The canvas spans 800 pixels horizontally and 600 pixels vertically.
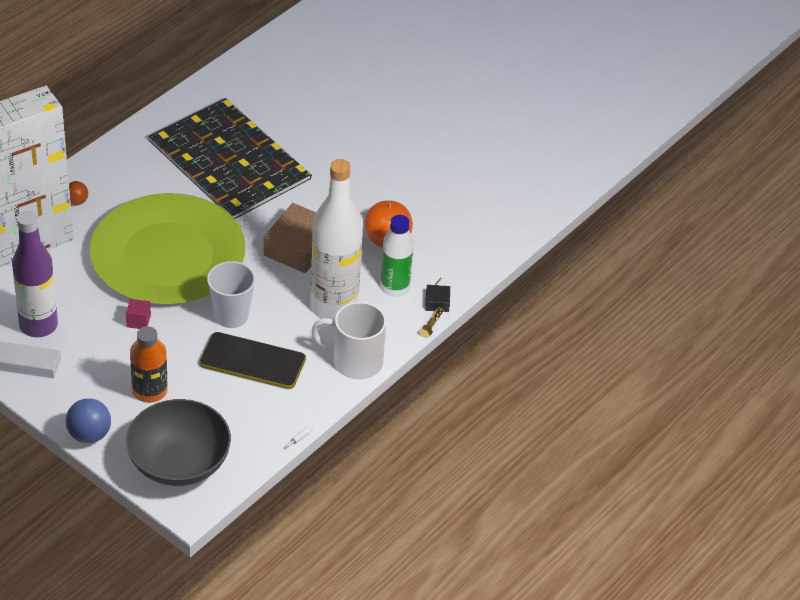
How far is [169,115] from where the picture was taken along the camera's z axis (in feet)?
11.879

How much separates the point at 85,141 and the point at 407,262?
1.347 meters

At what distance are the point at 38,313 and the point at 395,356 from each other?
0.551 meters

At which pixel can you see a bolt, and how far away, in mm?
(430, 323), 3302 mm

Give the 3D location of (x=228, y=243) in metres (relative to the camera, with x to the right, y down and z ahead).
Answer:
(-0.276, -0.091, 3.401)

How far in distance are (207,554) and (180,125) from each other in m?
0.761

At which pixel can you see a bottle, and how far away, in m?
(336, 247), 3.191 m

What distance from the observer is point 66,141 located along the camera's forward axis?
14.562 feet

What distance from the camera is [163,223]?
3437mm

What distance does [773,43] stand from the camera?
3.838 m

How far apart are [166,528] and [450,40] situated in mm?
1185

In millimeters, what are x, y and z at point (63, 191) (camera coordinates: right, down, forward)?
(-528, -170, 3317)

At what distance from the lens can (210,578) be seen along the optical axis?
369.8cm

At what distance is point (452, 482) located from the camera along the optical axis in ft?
12.703

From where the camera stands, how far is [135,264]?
3370 millimetres

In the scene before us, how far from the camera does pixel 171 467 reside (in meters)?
3.094

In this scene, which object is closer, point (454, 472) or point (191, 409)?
point (191, 409)

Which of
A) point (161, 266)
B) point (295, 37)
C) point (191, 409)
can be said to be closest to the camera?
point (191, 409)

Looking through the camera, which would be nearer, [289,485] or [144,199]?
[144,199]
